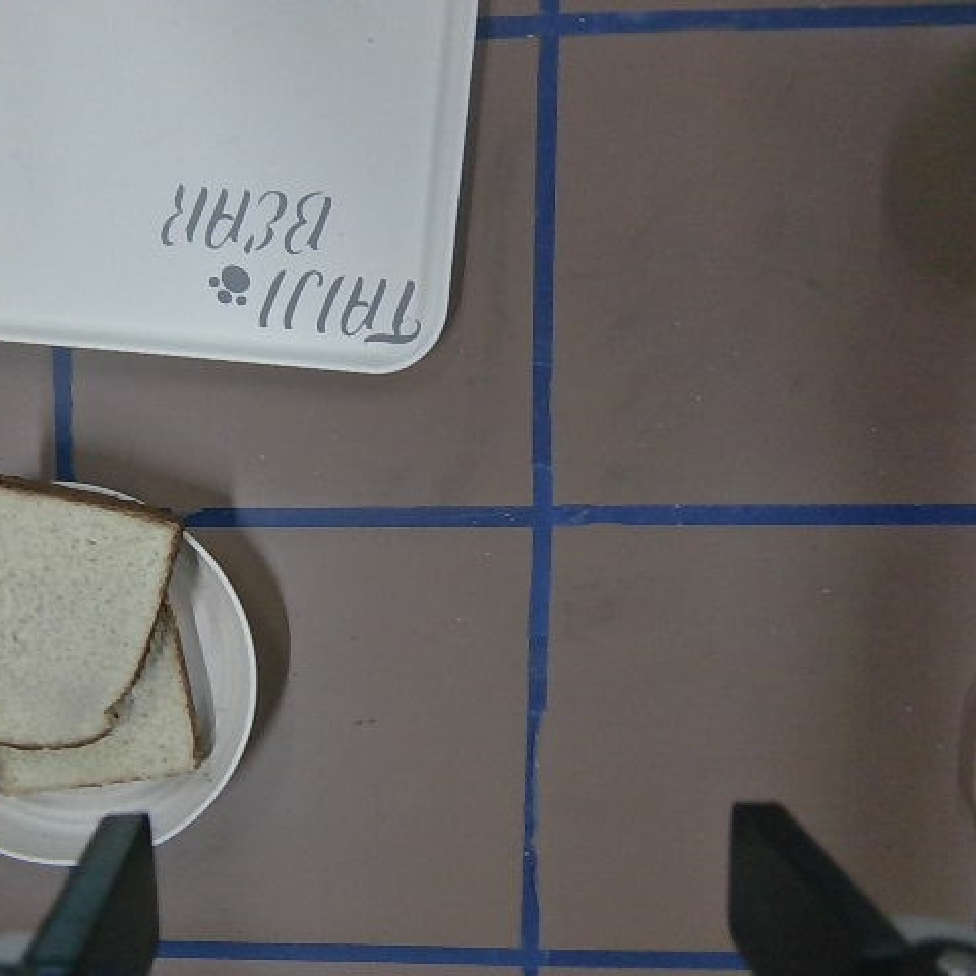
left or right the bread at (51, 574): Left
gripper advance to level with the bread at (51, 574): 0.281 metres
